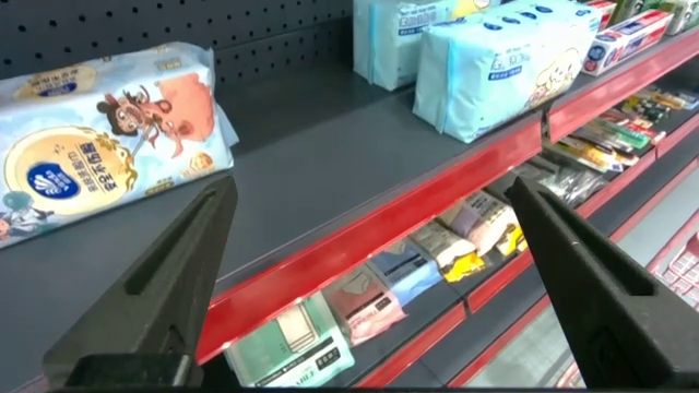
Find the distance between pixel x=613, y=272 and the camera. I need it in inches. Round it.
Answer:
4 inches
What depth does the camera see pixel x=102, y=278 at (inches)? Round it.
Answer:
11 inches
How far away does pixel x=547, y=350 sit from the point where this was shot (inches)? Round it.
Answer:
46 inches
